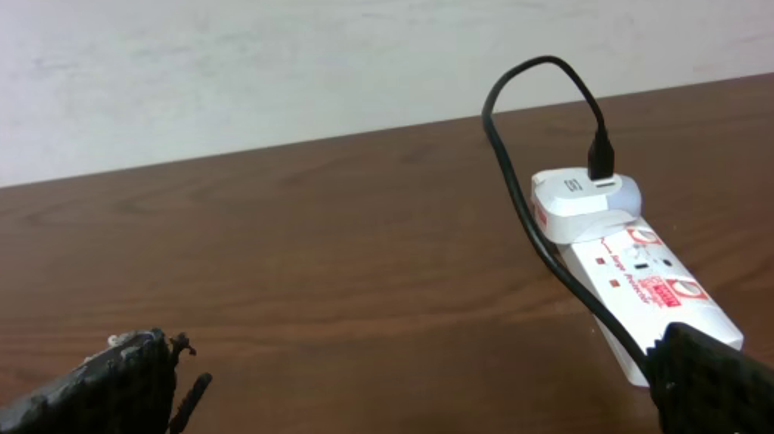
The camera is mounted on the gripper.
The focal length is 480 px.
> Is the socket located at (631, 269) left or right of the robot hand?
right
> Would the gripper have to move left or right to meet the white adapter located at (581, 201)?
right
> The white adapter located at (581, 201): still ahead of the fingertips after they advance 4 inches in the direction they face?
yes
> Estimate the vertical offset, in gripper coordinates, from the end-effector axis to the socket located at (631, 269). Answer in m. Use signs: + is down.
0.095
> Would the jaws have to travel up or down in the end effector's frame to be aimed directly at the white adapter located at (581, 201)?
down
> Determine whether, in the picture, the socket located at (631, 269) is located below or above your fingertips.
above
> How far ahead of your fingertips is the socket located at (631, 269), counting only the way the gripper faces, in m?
0.187
